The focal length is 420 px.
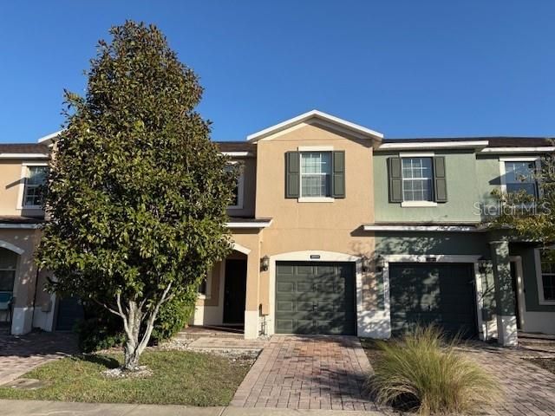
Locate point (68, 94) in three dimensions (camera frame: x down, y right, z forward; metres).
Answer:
(-2.17, -4.00, 8.05)

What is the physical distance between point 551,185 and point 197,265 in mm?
8820

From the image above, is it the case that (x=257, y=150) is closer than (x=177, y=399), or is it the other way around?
(x=177, y=399)

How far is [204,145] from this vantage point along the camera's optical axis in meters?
8.54

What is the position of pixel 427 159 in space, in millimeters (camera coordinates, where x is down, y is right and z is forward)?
(-1661, 5102, 14227)

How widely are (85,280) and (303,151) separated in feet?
27.8

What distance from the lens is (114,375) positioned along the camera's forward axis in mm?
7871

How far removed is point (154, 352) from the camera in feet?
32.5

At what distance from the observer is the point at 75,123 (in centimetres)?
780

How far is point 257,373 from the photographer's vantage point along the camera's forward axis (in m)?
8.35

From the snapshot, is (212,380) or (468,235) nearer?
(212,380)

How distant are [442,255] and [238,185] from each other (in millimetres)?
7258

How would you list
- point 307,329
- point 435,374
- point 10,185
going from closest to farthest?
point 435,374, point 307,329, point 10,185

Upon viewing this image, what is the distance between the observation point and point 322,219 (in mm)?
13773

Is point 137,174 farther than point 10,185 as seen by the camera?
No

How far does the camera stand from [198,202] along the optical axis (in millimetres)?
8156

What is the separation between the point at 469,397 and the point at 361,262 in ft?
23.9

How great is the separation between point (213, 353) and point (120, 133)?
5831 millimetres

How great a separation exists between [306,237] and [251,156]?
145 inches

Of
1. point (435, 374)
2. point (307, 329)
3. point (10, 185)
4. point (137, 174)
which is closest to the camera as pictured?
point (435, 374)

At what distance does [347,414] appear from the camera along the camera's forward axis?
6.04 m

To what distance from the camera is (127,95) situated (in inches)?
311

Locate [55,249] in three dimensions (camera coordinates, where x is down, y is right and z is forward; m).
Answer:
(0.72, -3.87, 7.31)
